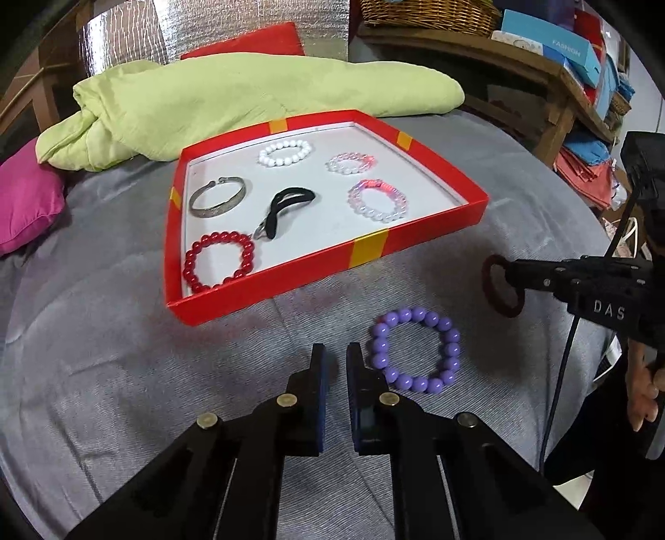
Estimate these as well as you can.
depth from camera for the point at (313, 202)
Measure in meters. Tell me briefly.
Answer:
The distance from the camera to the point at (313, 202) is 0.219 meters.
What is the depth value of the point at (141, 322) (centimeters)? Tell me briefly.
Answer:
Measured from the camera, the point at (141, 322) is 15.5 centimeters away.
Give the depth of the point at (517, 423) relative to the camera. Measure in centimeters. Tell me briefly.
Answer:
The point at (517, 423) has a depth from the camera of 11.6 centimeters.
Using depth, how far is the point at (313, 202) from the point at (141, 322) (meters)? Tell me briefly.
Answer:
Between the point at (313, 202) and the point at (141, 322), the distance is 0.176 meters.
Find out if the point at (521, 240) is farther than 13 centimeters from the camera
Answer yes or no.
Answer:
yes
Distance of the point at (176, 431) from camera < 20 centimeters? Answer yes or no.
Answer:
yes
